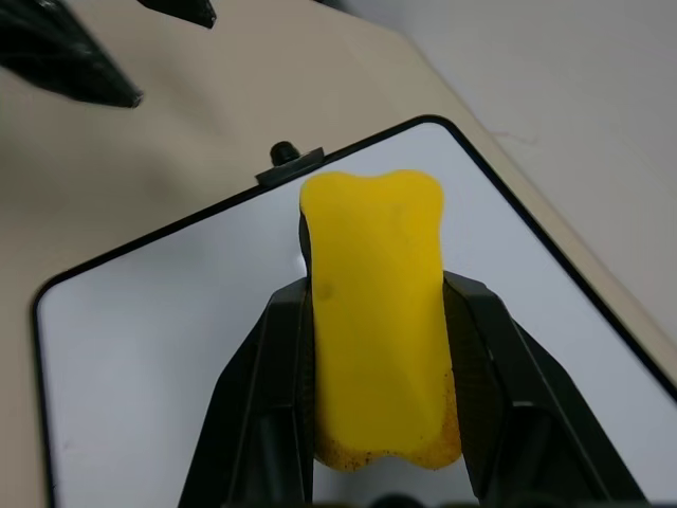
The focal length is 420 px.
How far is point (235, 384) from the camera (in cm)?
6.5
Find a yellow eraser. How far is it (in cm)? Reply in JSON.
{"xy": [384, 388], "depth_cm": 8.1}
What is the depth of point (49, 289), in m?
0.18
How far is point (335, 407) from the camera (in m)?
0.08
